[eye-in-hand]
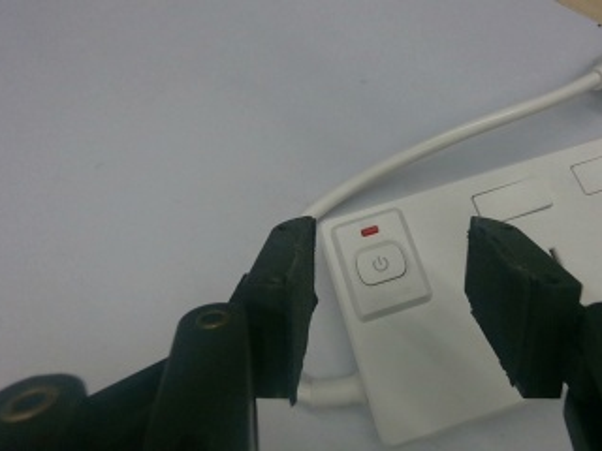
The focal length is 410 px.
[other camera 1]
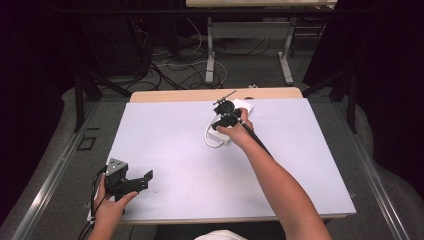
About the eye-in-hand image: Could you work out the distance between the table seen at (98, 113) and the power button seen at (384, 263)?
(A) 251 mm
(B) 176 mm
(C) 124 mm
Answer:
(B) 176 mm
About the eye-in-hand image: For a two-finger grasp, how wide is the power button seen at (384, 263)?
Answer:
18 mm
